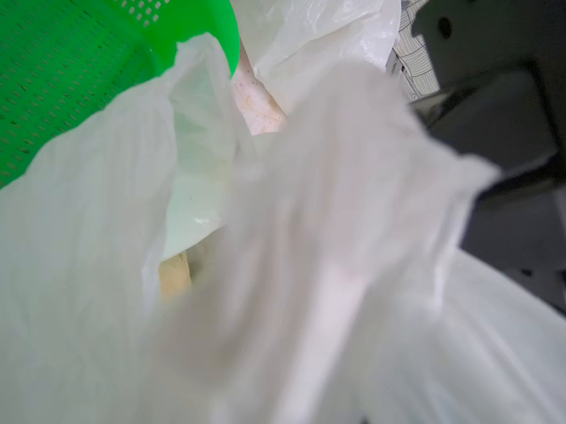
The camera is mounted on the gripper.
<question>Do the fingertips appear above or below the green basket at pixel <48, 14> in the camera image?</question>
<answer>below</answer>
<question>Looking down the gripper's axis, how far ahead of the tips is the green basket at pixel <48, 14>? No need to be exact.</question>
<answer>22 centimeters</answer>
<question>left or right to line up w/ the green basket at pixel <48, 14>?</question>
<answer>left</answer>
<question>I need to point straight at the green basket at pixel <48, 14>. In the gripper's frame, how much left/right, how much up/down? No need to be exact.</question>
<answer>21 centimeters to the left and 9 centimeters up</answer>
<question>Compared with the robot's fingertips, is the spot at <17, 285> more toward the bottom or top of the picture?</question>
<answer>top</answer>
